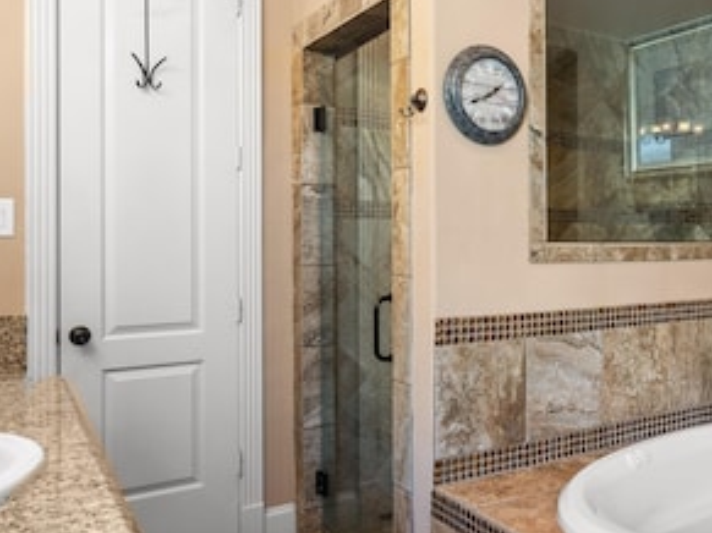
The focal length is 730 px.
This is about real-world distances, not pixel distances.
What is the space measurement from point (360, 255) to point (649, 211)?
1.05 metres

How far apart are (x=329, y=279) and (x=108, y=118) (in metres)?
0.95

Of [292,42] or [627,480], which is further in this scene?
[292,42]

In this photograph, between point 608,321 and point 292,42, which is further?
point 292,42

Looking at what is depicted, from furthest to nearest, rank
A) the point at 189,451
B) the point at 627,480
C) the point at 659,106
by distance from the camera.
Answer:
the point at 189,451
the point at 659,106
the point at 627,480

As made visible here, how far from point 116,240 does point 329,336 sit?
0.82m

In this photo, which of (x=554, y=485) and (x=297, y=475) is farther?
(x=297, y=475)

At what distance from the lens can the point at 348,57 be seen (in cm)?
283

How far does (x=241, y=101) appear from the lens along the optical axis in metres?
2.93

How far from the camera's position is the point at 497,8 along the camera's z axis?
6.83 feet

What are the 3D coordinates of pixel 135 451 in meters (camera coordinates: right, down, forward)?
(-0.74, 0.65, 2.86)

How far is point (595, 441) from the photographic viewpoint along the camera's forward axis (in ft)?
7.31

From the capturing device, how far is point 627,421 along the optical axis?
89.6 inches

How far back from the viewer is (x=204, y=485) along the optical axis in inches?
116

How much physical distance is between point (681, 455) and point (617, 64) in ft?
4.30

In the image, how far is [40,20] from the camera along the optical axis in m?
2.66

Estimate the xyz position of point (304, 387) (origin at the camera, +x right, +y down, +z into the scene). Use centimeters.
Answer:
(-17, 46, 298)

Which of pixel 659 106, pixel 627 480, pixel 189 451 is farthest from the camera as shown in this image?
pixel 189 451

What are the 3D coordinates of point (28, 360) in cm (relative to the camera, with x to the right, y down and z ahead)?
(-102, 30, 270)

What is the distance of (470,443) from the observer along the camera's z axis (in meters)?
2.07

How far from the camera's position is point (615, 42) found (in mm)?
2372

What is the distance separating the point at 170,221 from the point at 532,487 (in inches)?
64.5

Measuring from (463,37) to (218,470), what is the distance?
1.86 meters
